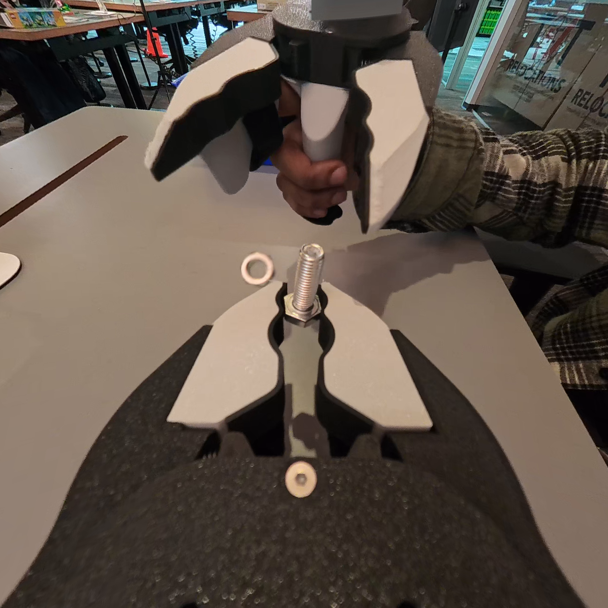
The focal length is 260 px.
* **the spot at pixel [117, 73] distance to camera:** 232.4 centimetres
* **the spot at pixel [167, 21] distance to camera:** 244.2 centimetres
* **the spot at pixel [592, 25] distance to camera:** 215.0 centimetres
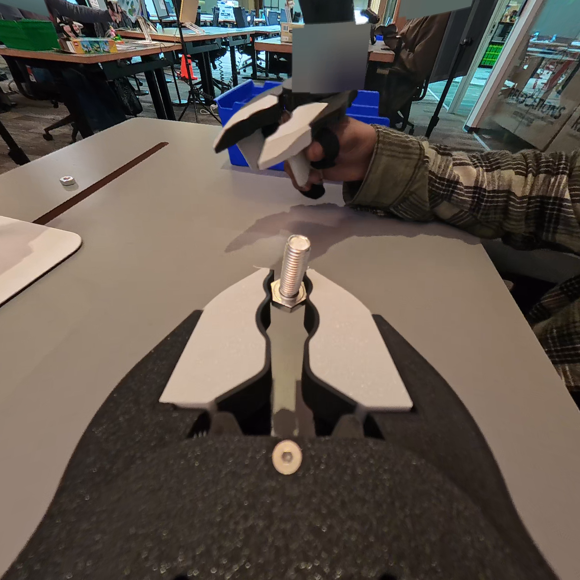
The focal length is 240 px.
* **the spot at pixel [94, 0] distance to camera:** 220.2 centimetres
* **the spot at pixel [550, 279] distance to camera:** 36.7 centimetres
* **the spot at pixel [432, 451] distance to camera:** 5.5 centimetres
